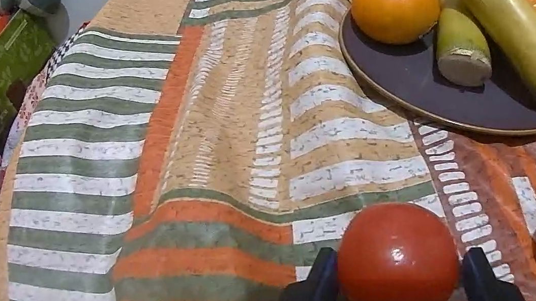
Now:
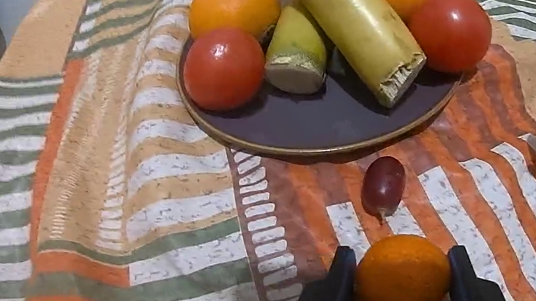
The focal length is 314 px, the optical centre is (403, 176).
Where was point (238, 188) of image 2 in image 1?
[427, 156]
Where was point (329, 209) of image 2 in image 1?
[513, 180]
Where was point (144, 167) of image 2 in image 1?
[326, 127]
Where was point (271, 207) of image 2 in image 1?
[462, 175]
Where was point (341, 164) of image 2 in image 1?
[512, 147]
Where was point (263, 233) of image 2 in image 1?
[458, 196]
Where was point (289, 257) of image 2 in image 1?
[483, 217]
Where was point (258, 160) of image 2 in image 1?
[444, 133]
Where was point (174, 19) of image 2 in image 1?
[327, 0]
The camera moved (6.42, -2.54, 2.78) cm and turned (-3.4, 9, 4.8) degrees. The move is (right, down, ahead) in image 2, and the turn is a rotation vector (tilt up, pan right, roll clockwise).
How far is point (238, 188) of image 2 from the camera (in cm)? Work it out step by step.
Match in image 1: (427, 156)
Lens distortion: too large to triangulate
Estimated depth ~ 13.5 cm
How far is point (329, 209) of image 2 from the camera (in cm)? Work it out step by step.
Match in image 1: (513, 180)
Lens distortion: small
With the camera's turn undone = (513, 180) rotated by (3.4, -9, -4.8) degrees = (459, 155)
Shift in x = 459 - 329 = 130 px
Pixels from centre = 459 - 403 = 56 px
Depth = (focal length * move right - pixels from centre * move ahead) / shift = (314 * 6.42 - 56 * 2.78) / 130 = (2015.88 - 155.68) / 130 = 1860.2 / 130 = 14.3 cm
